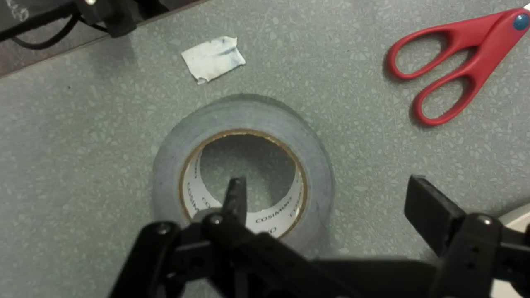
Does the white scrap stretch wider than 2 inches?
a: Yes
b: No
b

What is the distance between the camera and the white scrap?
a: 18 inches
b: 4 inches
c: 9 inches
d: 37 inches
c

